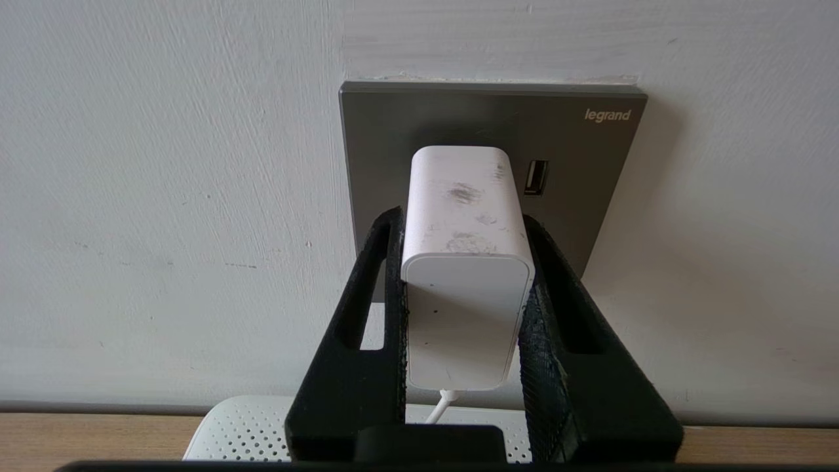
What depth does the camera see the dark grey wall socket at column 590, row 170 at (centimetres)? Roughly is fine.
13 cm
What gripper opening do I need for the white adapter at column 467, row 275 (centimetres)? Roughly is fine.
3 cm
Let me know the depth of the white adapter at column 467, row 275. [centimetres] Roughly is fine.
10 cm
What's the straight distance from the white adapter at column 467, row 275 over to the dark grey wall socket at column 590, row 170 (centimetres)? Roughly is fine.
6 cm
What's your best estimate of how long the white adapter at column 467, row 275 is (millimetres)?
71 mm
